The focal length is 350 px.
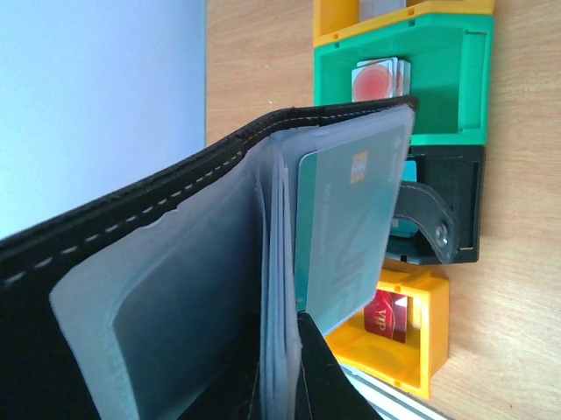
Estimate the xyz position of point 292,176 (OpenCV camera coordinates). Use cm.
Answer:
(0.4, -0.9, 9.5)

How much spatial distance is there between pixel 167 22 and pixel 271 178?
0.78 metres

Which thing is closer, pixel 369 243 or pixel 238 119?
pixel 369 243

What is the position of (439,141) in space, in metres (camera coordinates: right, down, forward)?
(0.156, -0.064, 0.331)

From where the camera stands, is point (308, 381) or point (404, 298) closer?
point (308, 381)

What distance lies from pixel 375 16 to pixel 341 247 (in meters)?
0.39

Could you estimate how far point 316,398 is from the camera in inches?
2.15

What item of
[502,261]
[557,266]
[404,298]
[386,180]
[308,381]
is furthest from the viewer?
[404,298]

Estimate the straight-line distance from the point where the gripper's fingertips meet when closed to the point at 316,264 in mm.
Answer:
31

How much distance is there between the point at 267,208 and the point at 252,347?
0.110ft

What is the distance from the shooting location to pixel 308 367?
0.207 feet

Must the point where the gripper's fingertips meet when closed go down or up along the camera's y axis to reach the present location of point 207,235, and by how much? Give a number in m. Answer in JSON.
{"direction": "up", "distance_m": 0.028}

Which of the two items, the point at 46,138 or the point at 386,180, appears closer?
the point at 386,180

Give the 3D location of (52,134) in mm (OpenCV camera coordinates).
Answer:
(-405, -131, 611)

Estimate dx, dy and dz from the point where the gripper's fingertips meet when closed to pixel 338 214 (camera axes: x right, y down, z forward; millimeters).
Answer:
(19, -31, 19)

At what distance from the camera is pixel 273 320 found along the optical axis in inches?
2.87

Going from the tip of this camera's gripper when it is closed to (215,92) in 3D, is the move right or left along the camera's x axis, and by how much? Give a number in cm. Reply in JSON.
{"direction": "left", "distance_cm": 12.9}

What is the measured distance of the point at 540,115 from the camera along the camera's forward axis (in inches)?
12.88

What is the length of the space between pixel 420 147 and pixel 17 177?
0.64 metres

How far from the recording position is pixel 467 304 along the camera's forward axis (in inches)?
15.48

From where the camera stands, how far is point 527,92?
33.3 centimetres

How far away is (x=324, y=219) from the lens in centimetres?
11.1

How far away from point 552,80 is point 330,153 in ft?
1.12

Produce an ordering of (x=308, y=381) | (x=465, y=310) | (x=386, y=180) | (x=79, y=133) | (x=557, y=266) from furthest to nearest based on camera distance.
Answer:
(x=79, y=133)
(x=465, y=310)
(x=557, y=266)
(x=386, y=180)
(x=308, y=381)

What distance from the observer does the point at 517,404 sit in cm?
36.7

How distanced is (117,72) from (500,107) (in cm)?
65.1

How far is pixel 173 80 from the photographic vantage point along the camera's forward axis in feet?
2.47
